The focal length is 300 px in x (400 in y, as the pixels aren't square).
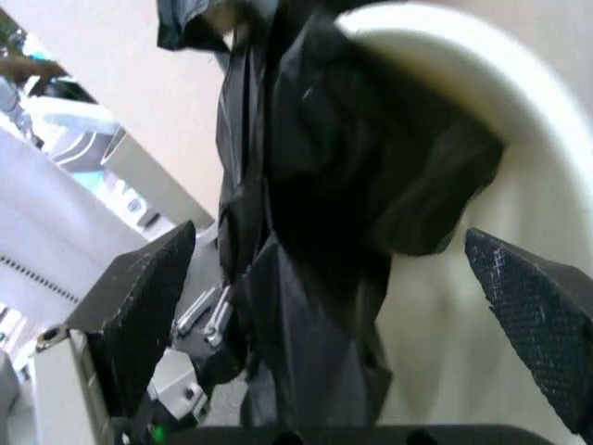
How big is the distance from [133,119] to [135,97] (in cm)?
5.1

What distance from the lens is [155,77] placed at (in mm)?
569

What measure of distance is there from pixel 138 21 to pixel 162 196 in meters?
0.69

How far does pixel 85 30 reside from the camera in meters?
0.53

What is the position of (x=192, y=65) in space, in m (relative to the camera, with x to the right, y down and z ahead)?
(-0.177, -0.212, 0.536)

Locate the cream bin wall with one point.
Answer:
(482, 103)

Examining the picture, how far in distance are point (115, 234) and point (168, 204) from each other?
227 millimetres

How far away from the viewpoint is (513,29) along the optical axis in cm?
40.3

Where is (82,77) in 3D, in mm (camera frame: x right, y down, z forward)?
(-416, -218, 596)

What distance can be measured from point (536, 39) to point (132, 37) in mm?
626

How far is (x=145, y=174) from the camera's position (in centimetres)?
106.9

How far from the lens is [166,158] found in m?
0.71

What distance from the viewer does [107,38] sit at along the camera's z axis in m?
0.53

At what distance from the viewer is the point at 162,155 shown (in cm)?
70.5

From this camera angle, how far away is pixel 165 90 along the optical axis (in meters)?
0.58

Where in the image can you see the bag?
[315, 213]
